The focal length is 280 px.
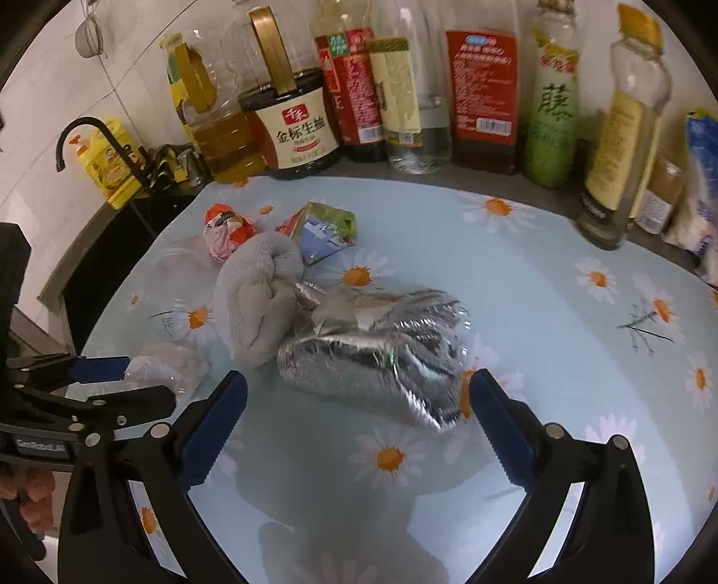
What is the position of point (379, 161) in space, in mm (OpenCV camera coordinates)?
(25, -148, 271)

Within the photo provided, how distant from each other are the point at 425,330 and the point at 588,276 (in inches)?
6.11

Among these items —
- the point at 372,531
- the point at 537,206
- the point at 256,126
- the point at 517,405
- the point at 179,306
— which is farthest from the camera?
the point at 256,126

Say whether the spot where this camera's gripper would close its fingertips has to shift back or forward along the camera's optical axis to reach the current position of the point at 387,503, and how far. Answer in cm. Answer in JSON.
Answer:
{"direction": "back", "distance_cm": 2.4}

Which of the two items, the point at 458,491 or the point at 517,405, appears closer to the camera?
the point at 517,405

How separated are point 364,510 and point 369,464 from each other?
25 mm

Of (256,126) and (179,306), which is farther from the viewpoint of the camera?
(256,126)

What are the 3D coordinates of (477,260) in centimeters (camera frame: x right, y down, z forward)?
(8.3, -2.5, 17.4)

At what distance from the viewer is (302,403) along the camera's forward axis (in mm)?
145

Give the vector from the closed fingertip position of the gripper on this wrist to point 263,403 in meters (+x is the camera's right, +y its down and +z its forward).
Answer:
(-0.056, 0.026, 0.020)

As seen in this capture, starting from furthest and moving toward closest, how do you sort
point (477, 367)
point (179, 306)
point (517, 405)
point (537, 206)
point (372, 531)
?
point (179, 306) → point (537, 206) → point (477, 367) → point (372, 531) → point (517, 405)

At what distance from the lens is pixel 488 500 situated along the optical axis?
9.4 cm

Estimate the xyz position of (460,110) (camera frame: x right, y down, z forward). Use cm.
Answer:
(9.2, -16.5, 18.9)

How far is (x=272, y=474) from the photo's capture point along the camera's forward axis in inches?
4.84

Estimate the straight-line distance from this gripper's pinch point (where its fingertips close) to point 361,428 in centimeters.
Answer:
3.0

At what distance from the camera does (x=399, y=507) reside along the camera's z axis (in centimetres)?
10.3

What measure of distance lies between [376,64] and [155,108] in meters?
0.574

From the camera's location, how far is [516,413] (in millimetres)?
73

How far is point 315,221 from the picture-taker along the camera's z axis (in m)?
0.196

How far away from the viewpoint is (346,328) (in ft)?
0.326

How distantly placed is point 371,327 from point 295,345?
0.116 feet

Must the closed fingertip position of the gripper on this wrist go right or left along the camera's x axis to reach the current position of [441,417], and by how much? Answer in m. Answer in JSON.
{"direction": "right", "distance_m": 0.030}

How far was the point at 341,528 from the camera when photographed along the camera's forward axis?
3.98 inches

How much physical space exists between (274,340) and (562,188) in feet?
0.924

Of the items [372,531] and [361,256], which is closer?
[372,531]

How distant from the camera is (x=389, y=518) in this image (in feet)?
0.330

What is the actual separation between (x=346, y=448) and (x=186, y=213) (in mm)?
352
